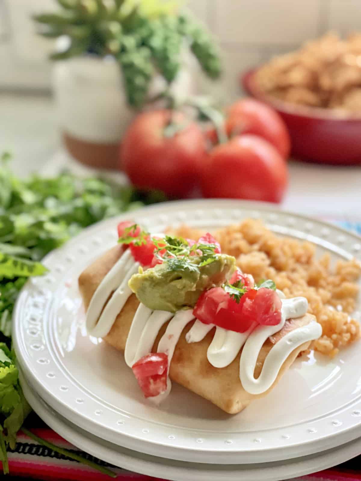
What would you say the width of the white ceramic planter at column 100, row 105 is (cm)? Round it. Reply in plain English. The real-world width of the white ceramic planter at column 100, row 105 is close to 12 cm.
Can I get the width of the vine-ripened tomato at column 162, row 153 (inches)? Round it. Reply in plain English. To fit around the vine-ripened tomato at column 162, row 153, the fingers should spread 3 in.
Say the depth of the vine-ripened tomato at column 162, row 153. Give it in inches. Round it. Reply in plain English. In this image, the depth of the vine-ripened tomato at column 162, row 153 is roughly 27 in.
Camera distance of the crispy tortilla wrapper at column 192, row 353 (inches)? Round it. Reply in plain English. The crispy tortilla wrapper at column 192, row 353 has a depth from the camera of 18 in.
